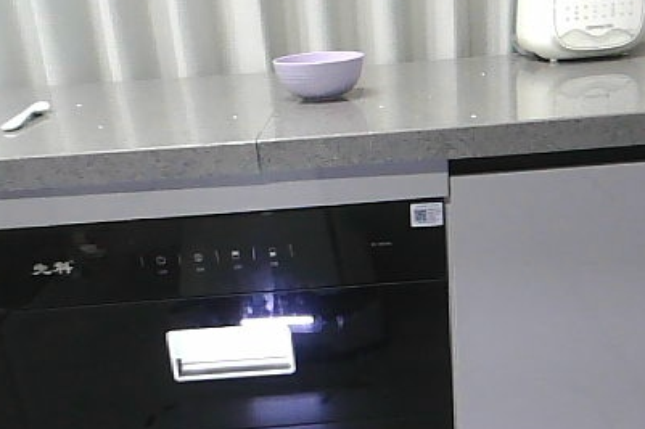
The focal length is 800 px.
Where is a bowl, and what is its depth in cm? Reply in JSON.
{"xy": [316, 76], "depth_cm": 111.6}
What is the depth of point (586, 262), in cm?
101.6
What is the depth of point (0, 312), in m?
1.026
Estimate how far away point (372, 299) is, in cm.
103.7
